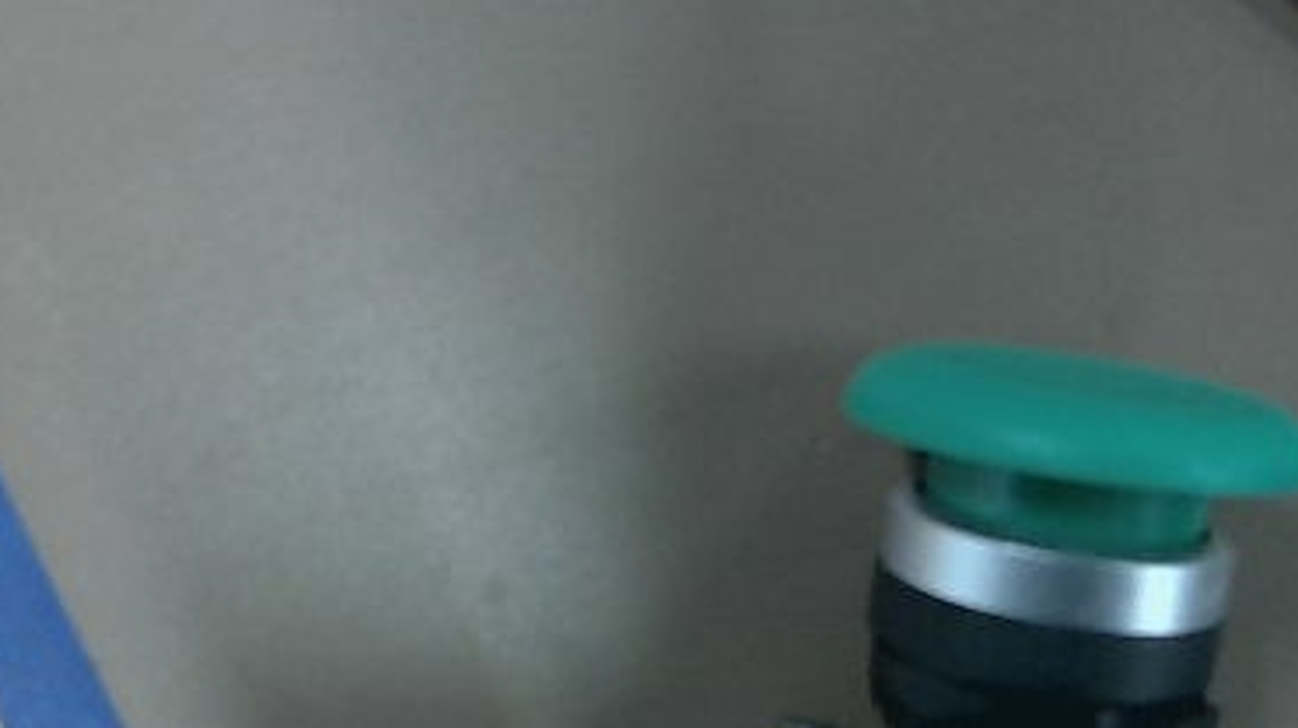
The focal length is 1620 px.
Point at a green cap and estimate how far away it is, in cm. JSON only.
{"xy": [1061, 453], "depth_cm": 12.3}
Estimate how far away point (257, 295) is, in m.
0.151
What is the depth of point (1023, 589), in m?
0.127
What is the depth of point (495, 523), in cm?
15.5
